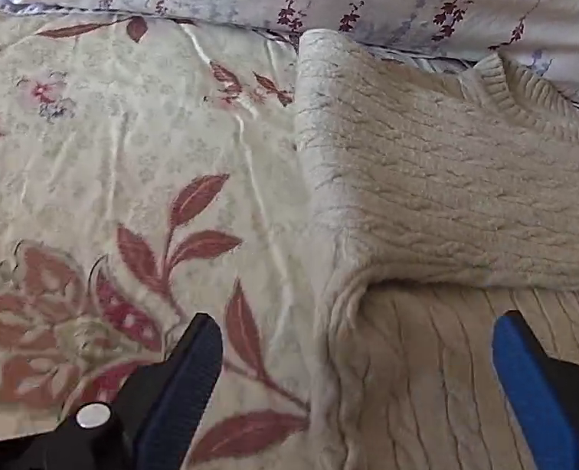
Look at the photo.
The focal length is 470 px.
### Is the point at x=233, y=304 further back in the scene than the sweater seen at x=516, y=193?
No.

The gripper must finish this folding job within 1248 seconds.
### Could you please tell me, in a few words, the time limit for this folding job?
1248 seconds

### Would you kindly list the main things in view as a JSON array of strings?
["beige sweater", "floral bedspread", "white floral fabric", "gripper fingers"]

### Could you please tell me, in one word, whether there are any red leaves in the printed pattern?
Yes

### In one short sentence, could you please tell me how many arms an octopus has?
An octopus has eight arms.

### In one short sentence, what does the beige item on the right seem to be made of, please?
It seems to be made of knitted yarn.

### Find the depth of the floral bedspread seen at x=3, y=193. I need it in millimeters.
Close to 180 mm.

